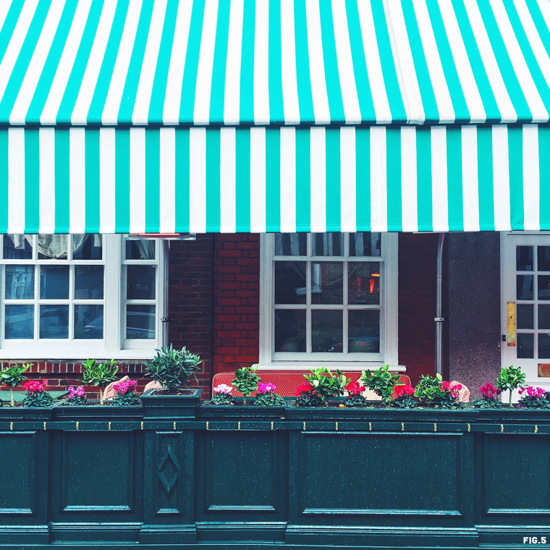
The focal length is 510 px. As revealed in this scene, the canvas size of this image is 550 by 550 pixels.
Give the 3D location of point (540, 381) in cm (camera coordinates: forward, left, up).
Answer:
(621, -327, -131)

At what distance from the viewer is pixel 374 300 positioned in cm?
623

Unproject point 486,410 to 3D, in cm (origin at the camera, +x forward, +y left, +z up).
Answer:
(402, -168, -108)

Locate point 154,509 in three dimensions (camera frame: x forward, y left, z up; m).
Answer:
(3.98, 0.95, -1.85)

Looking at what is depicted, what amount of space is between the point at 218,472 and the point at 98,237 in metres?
3.41

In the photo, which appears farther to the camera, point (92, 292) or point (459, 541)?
point (92, 292)

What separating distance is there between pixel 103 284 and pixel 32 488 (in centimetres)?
274

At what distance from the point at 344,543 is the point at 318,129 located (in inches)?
126

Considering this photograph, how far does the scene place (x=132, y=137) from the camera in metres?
3.79

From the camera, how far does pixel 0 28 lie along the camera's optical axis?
15.0 feet

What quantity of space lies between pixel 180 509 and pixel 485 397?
2.66m

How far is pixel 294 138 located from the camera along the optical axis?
12.4 ft

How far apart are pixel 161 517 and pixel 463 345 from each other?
12.9 ft

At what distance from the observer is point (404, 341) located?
6098 mm

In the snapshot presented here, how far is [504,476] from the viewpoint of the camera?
399 centimetres

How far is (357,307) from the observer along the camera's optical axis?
6188mm

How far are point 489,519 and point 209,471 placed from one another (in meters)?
2.25

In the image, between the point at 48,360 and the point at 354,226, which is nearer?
the point at 354,226

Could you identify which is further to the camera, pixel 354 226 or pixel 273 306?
pixel 273 306

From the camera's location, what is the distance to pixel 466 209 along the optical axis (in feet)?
12.6

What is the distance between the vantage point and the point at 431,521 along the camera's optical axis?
3.98 m
